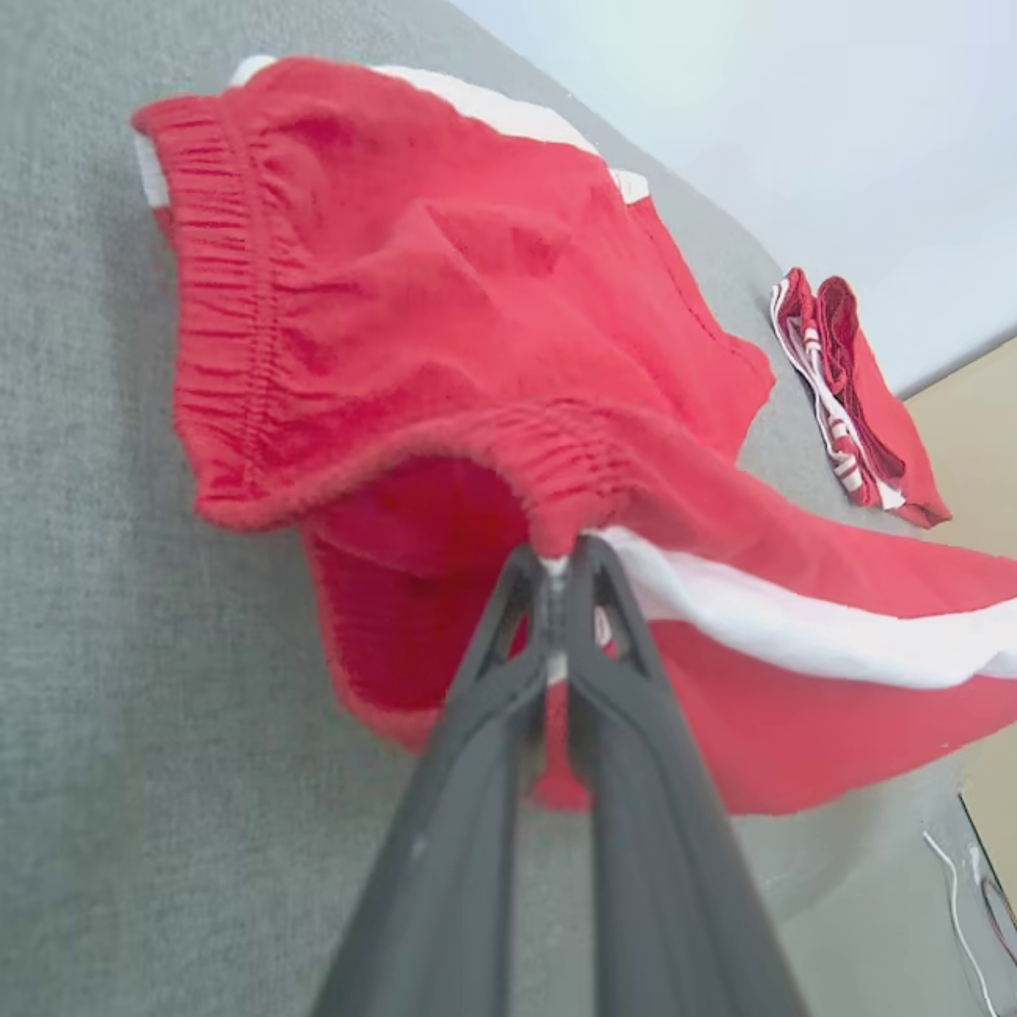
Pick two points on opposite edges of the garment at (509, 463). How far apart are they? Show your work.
Real size ≈ 25.6 cm
Edges: (141, 152), (882, 778)
Size in the image = √((882 − 141)² + (778 − 152)²) = 970 px
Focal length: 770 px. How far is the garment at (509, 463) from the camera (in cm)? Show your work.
Depth = focal length × real size / size in the image = 770 × 25.6 / 970 = 20.3 cm
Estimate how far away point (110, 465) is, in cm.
16.2
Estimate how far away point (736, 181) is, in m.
0.854
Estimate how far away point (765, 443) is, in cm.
43.6
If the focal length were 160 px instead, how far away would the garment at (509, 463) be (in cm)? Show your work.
Depth = focal length × real size / size in the image = 160 × 25.6 / 970 = 4.2 cm
